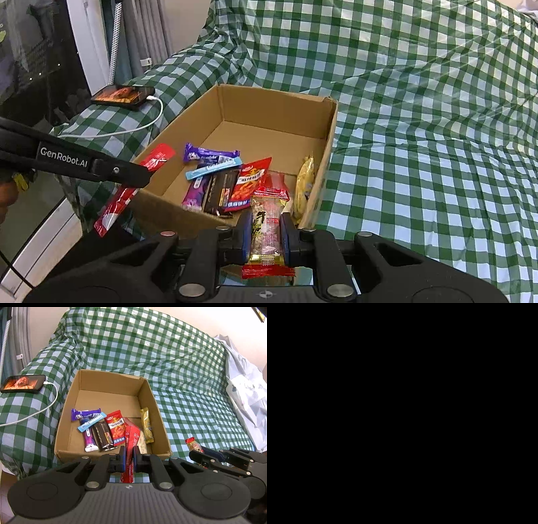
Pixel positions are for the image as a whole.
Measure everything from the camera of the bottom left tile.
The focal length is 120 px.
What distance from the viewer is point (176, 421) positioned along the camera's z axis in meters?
0.555

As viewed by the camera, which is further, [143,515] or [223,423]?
[223,423]

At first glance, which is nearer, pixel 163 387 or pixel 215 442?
pixel 215 442

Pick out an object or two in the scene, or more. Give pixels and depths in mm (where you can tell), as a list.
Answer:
- phone (23, 383)
- dark bar (103, 437): 364 mm
- white plastic bag (247, 400)
- red peanut packet (116, 427): 394 mm
- yellow packet (147, 427): 401 mm
- purple bar (85, 415): 382 mm

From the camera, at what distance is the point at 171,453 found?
287mm

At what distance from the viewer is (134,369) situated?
653 millimetres

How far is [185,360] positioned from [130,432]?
76.7 centimetres

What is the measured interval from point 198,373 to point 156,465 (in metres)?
0.903

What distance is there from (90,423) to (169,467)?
33.0 centimetres

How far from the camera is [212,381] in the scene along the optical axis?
821 millimetres

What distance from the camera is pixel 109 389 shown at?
51.0cm

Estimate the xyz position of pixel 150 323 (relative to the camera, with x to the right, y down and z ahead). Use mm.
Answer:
(119, -550, 557)

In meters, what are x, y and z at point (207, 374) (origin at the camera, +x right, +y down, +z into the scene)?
(0.601, -0.346, 0.780)

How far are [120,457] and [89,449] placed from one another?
0.258m

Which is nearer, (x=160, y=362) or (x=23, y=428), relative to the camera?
(x=23, y=428)

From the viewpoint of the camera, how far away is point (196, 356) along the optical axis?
2.263ft

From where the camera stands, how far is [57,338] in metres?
0.552

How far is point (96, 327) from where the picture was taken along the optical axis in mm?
526
